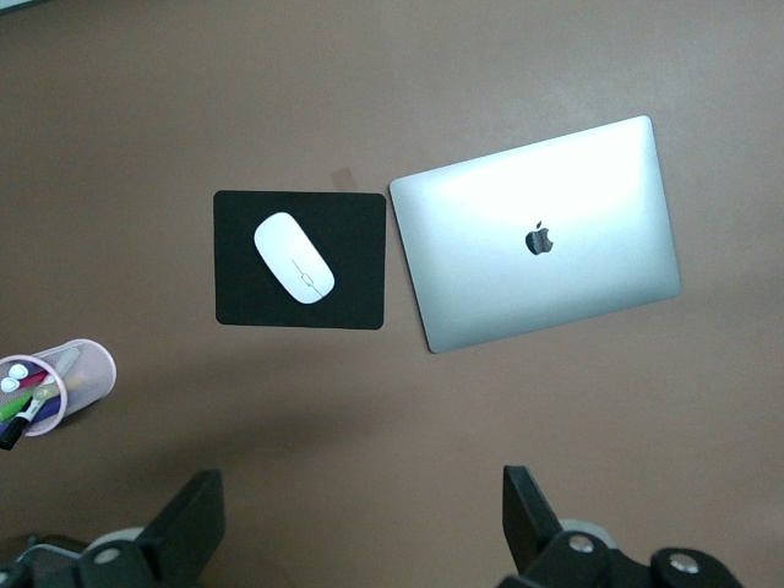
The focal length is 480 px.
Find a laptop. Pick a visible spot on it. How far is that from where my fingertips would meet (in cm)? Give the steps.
Where the fingertips would meet: at (366, 478), depth ≈ 16.4 cm
Laptop: at (540, 235), depth ≈ 54.7 cm
Ahead = object depth - fingertip depth = 54.7 - 16.4 = 38.3 cm
Right of the fingertips ≈ 17.7 cm
Down from the fingertips ≈ -13.5 cm
Total distance = √(ahead² + right² + down²) = √(38.3² + 17.7² + (-13.5)²) = 44.3 cm
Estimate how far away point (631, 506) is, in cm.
59.0
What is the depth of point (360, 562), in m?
0.615
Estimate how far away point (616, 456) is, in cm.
58.3
